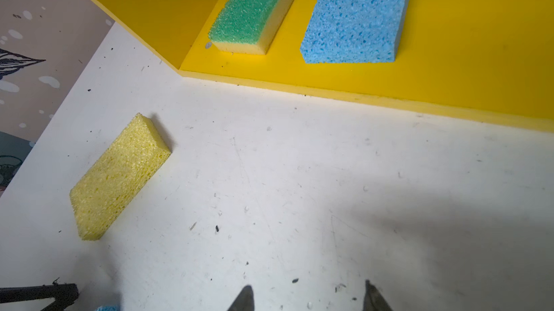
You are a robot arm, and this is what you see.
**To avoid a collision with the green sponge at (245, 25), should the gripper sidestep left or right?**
right

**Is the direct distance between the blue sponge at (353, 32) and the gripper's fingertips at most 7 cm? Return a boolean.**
False

